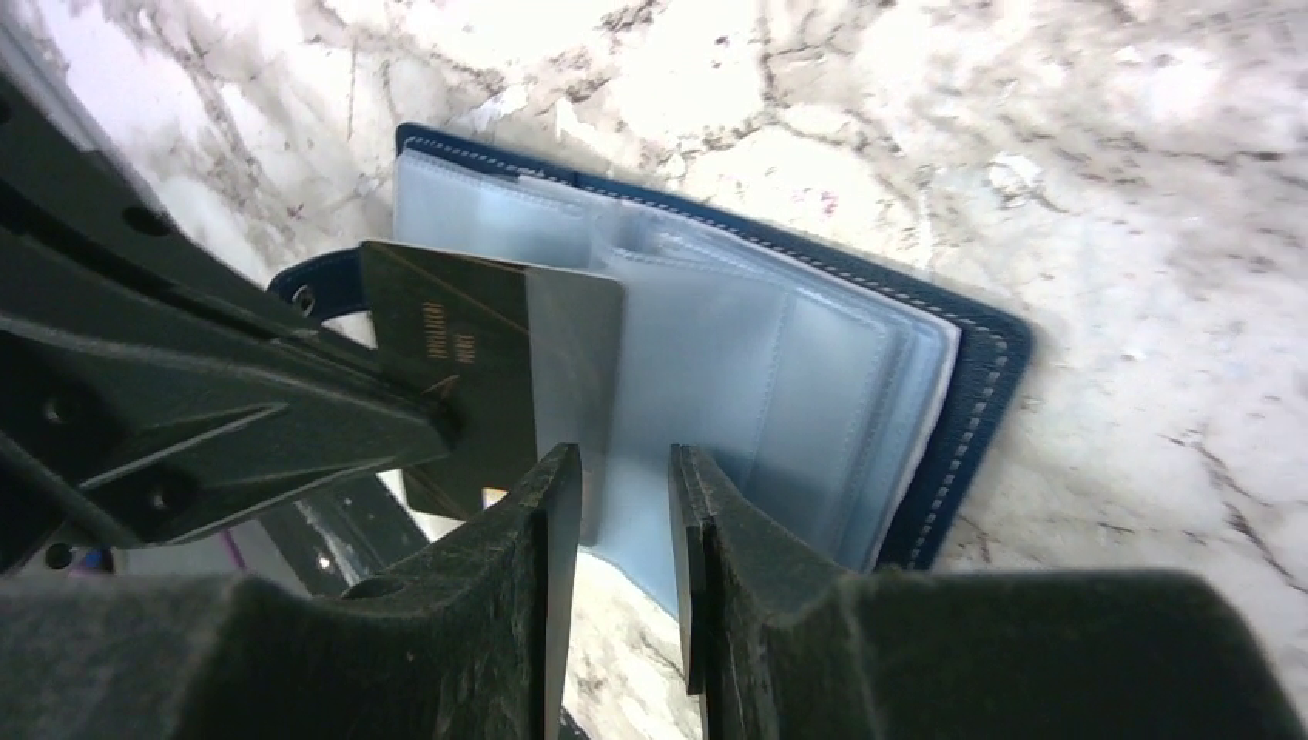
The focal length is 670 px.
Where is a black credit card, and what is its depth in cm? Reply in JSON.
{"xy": [497, 330], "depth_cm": 14.6}
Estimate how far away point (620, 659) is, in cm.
20.6
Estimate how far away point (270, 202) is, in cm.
27.0
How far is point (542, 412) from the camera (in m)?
0.157
